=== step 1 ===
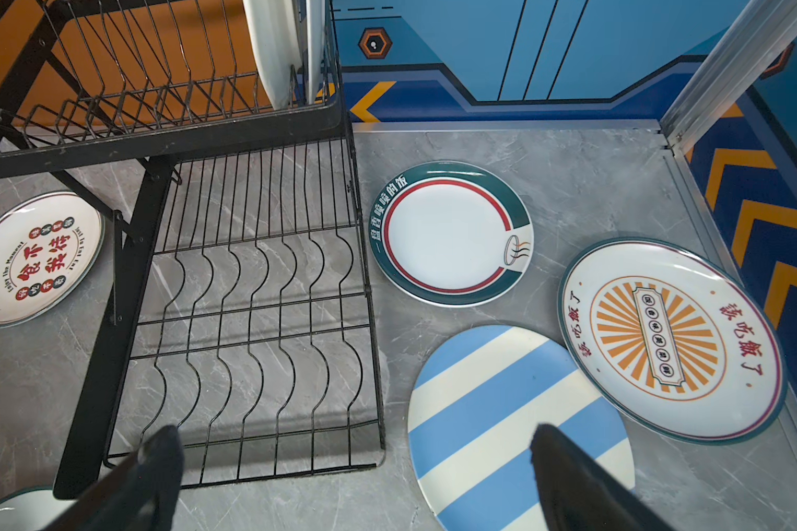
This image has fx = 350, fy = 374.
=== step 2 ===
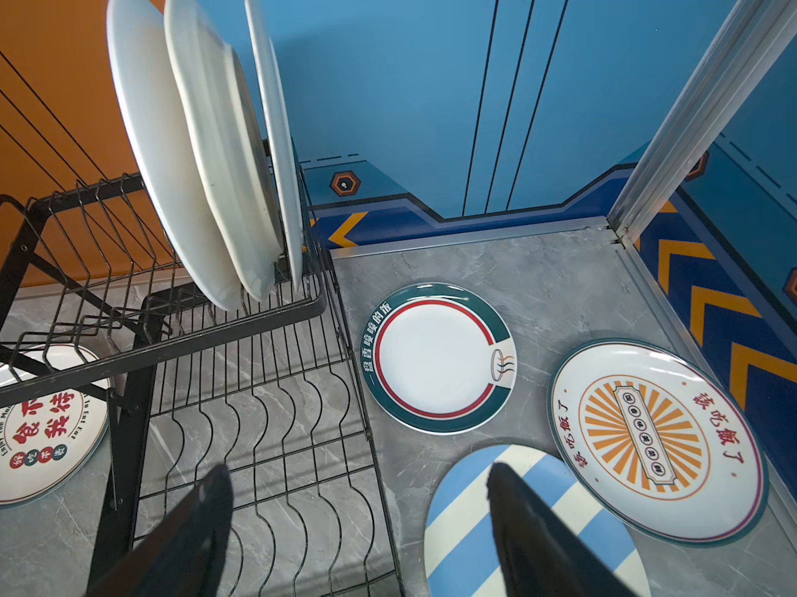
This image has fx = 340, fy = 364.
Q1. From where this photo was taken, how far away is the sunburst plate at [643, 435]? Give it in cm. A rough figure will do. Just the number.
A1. 37

